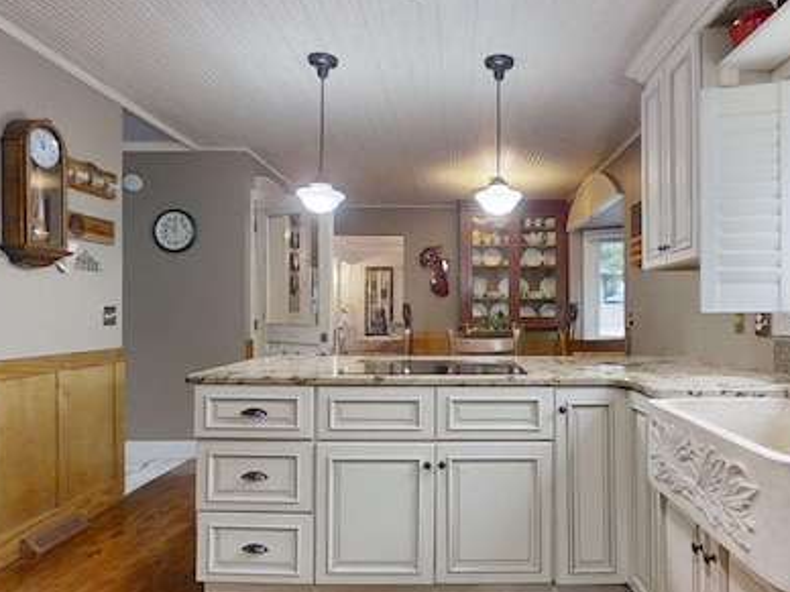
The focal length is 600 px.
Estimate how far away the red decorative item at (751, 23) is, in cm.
218.9
